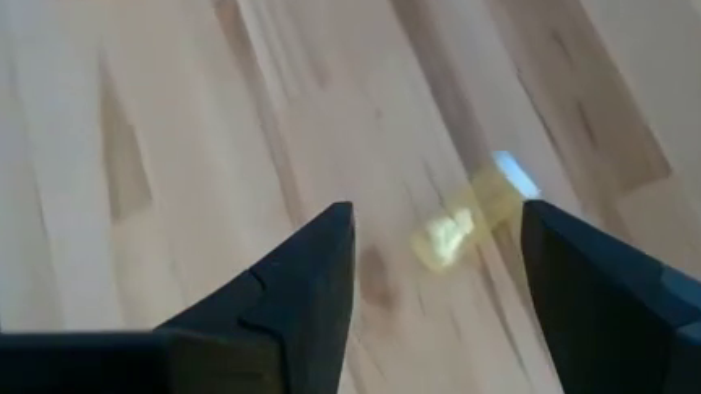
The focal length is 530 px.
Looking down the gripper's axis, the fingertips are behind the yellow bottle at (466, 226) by 13 cm.
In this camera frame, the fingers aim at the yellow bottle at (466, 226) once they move down.
